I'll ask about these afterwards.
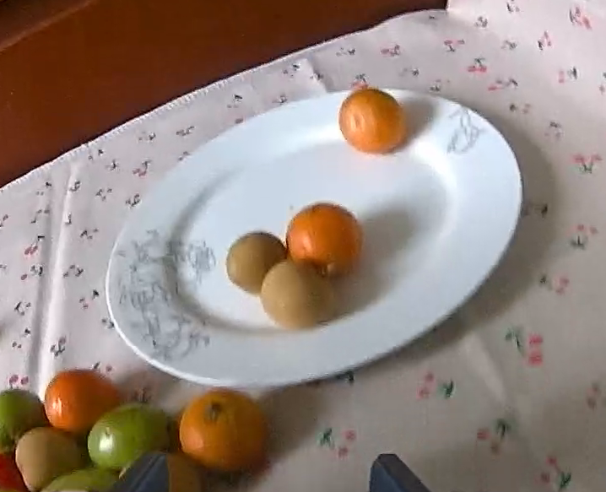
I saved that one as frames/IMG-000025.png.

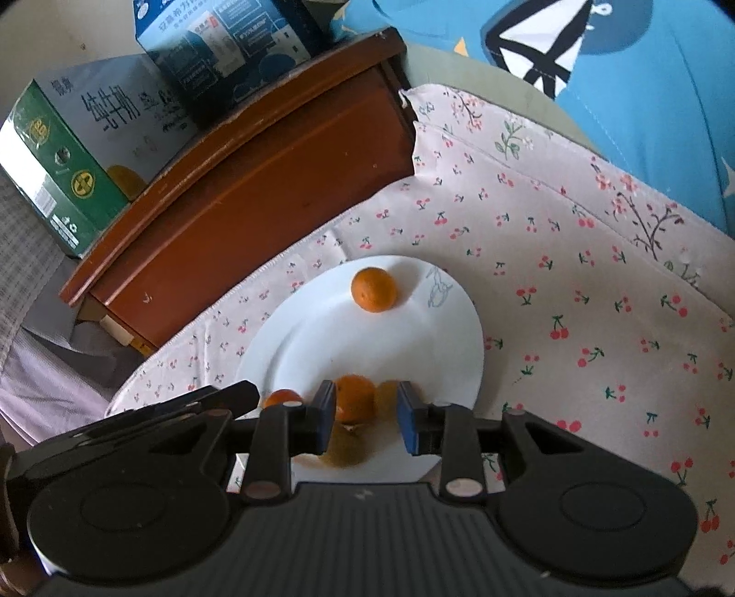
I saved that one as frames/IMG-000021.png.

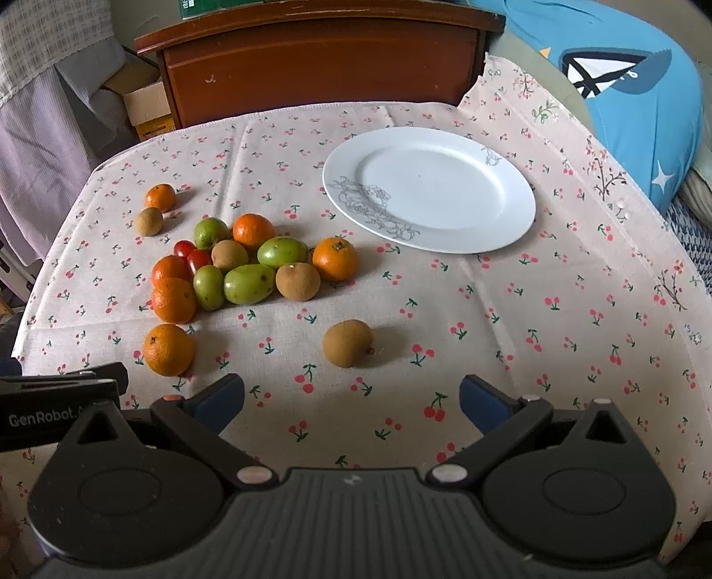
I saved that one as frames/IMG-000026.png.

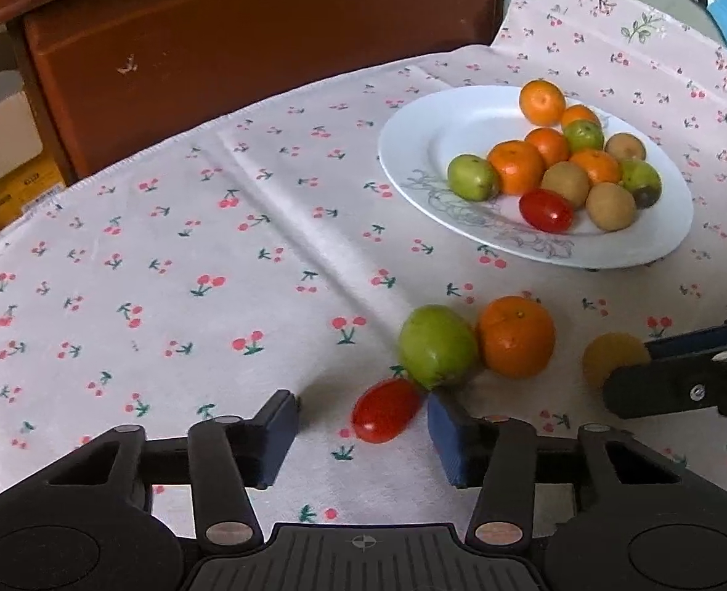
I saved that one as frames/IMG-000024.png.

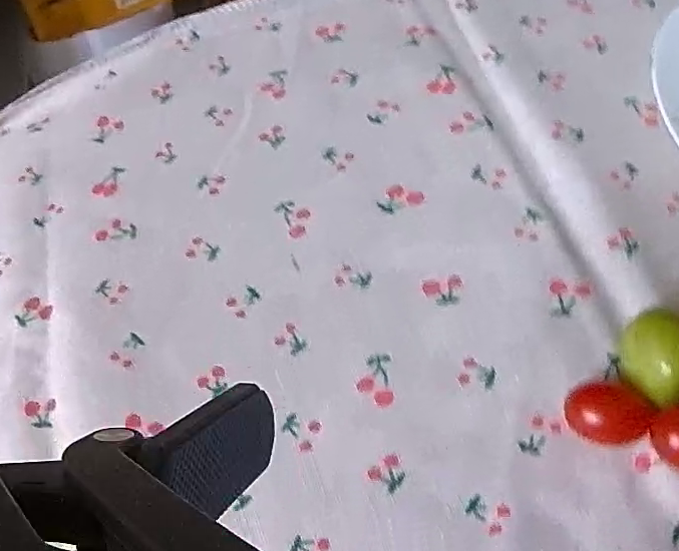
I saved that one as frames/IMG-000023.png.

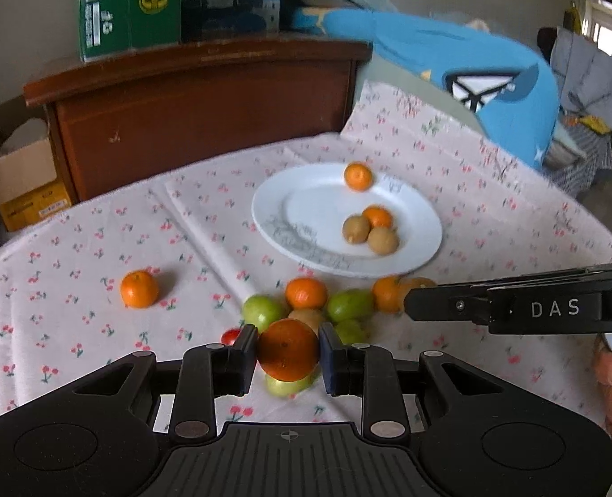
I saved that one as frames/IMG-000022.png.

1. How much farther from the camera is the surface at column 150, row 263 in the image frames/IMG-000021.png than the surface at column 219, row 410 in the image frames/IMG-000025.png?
13 centimeters
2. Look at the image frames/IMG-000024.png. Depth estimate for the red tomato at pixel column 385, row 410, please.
16 centimeters
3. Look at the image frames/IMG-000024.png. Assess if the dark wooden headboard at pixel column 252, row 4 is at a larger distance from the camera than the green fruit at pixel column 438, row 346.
yes
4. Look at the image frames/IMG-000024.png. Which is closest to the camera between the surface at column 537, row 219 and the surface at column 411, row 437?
the surface at column 411, row 437
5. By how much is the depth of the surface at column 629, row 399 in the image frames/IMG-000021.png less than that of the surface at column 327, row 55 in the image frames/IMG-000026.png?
21 centimeters
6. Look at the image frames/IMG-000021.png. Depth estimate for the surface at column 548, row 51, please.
12 centimeters
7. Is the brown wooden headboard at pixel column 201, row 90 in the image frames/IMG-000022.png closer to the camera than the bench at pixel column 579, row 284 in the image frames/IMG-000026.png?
no
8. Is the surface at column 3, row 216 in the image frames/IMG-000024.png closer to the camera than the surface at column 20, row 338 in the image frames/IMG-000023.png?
no
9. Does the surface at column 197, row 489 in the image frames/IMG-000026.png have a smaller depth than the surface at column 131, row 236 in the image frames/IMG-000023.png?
yes
